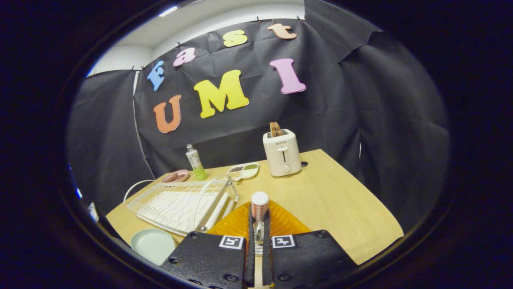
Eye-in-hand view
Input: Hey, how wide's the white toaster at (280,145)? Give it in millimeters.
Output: In reality, the white toaster at (280,145) is 112 mm wide.
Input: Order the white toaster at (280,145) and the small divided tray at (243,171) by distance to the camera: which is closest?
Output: Comparing the white toaster at (280,145) and the small divided tray at (243,171), the smaller distance from the camera belongs to the white toaster.
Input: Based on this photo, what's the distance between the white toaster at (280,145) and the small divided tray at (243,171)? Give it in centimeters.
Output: The distance separating the white toaster at (280,145) and the small divided tray at (243,171) is roughly 25.1 cm.
